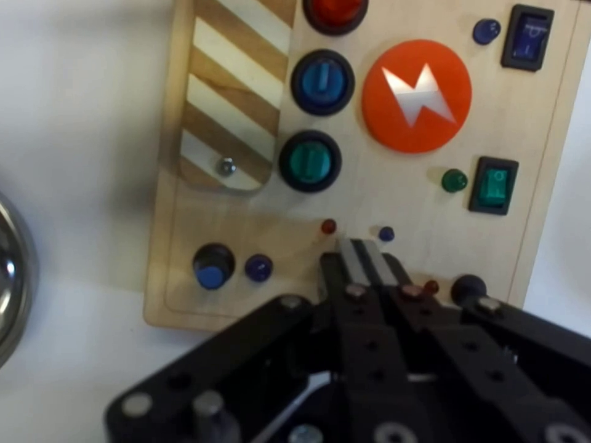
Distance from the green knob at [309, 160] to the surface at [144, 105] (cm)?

7.5 centimeters

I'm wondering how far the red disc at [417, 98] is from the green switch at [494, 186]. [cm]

4.5 centimeters

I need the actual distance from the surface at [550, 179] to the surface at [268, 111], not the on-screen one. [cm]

11.1 centimeters

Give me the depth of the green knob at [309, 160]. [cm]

16.1 centimeters

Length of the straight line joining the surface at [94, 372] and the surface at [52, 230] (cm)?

6.6 centimeters

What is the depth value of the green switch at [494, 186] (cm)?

17.3 centimeters

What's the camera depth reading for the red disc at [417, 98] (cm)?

16.3 centimeters

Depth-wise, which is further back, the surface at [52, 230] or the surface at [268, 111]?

The surface at [52, 230]

